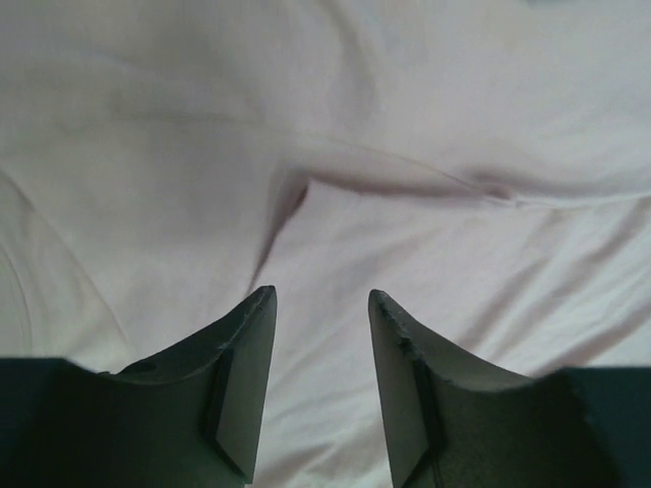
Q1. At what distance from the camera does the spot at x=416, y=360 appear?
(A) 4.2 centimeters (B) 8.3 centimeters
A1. (B)

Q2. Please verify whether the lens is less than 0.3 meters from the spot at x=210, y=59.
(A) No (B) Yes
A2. (B)

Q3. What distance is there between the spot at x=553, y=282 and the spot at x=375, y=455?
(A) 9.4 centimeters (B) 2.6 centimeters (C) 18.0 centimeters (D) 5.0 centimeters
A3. (C)

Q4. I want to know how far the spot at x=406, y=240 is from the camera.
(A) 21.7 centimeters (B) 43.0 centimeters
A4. (A)

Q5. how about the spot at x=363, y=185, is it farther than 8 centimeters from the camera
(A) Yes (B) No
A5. (A)

